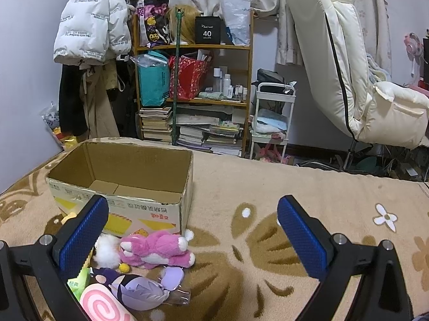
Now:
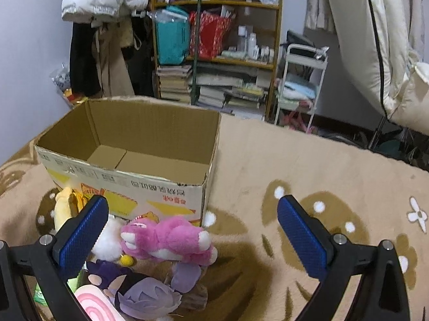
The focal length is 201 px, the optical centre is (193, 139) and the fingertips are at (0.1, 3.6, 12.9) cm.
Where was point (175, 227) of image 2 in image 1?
[161, 236]
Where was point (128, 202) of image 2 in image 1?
[125, 221]
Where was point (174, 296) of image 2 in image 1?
[163, 290]
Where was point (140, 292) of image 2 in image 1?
[137, 284]
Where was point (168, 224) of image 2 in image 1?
[155, 234]
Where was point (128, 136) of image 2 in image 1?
[119, 172]
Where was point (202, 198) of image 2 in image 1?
[180, 214]
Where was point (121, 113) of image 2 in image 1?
[114, 154]
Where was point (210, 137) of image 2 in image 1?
[185, 171]
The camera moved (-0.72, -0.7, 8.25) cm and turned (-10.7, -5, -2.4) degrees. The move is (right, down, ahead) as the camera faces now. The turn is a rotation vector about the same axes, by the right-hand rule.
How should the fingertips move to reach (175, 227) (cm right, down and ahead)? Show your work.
Match in image 1: (161, 236)
Lens distortion: too large to triangulate
Estimated depth ≈ 18.9 cm
Right of the camera ≈ -1.8 cm
Down from the camera ≈ 9.0 cm
From the fingertips = (right, down, depth) - fingertips = (-1.8, 9.0, 18.9) - (0.1, 3.6, 12.9) = (-1.9, 5.4, 6.0) cm
Between the fingers? no
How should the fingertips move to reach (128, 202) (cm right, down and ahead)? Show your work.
Match in image 1: (125, 221)
Lens distortion: too large to triangulate
Estimated depth ≈ 23.1 cm
Right of the camera ≈ -8.0 cm
Down from the camera ≈ 7.9 cm
From the fingertips = (right, down, depth) - fingertips = (-8.0, 7.9, 23.1) - (0.1, 3.6, 12.9) = (-8.1, 4.3, 10.2) cm
Between the fingers? no
